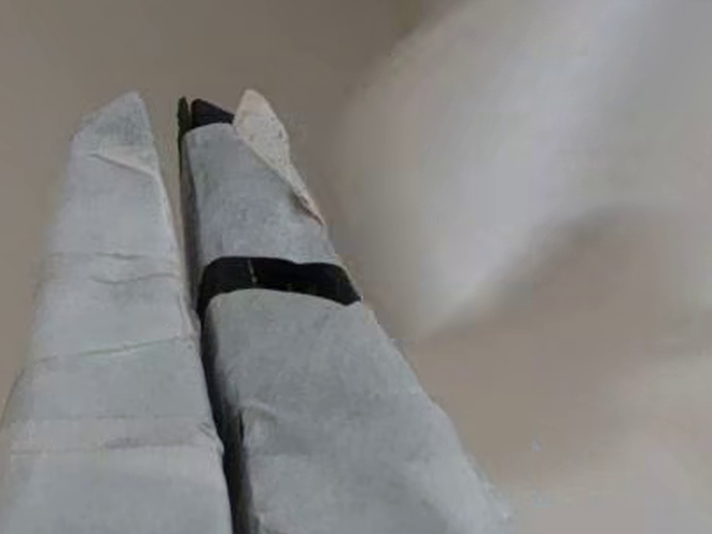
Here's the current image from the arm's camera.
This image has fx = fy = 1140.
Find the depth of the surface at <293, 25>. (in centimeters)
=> 35.2 cm
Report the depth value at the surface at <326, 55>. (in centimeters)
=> 35.2 cm
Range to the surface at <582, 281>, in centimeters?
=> 35.2 cm
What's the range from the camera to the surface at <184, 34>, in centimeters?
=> 33.9 cm
